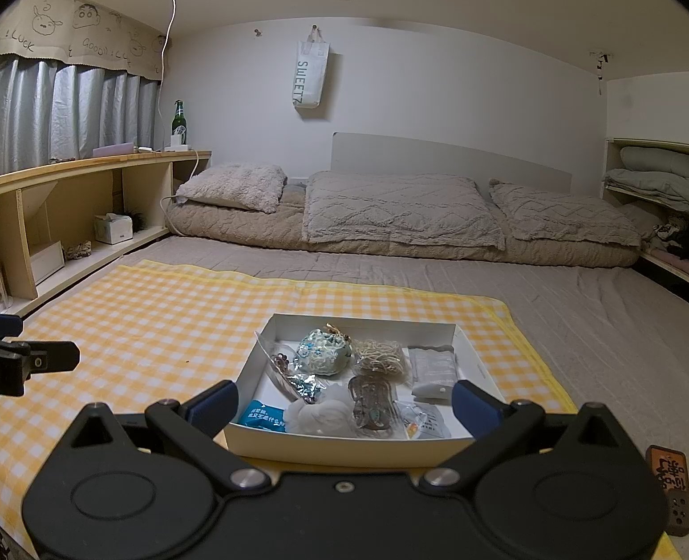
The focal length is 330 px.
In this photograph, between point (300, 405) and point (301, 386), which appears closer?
point (300, 405)

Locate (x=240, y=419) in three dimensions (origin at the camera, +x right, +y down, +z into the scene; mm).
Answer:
(-121, 160, 345)

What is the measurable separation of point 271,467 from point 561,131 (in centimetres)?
175.2

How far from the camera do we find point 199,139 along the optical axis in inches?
53.48

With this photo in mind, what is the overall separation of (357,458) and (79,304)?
66.1cm

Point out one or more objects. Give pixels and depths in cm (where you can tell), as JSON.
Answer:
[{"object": "shallow white box", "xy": [430, 332], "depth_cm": 54.8}, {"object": "pale blue patterned pouch", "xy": [325, 351], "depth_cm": 46.8}, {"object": "blue packet", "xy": [263, 415], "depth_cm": 35.2}, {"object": "brown tag", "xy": [668, 488]}, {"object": "yellow checked cloth", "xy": [163, 312], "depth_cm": 60.4}]

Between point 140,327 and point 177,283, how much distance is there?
0.709 ft

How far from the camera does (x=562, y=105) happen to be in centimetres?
119.7

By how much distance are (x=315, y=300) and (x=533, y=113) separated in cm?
136.9

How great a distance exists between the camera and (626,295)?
80.7cm

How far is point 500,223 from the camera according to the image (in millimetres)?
1136

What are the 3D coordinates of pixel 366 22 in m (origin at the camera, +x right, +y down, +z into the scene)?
(0.094, -1.151, 1.139)

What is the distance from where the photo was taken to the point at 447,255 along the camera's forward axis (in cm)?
107.7

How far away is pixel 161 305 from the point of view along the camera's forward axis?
24.66 inches

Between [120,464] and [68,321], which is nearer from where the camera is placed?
[120,464]

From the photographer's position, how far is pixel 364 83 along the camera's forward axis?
4.110 feet

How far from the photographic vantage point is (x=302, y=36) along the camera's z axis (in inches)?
46.25

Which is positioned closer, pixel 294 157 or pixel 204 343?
pixel 204 343
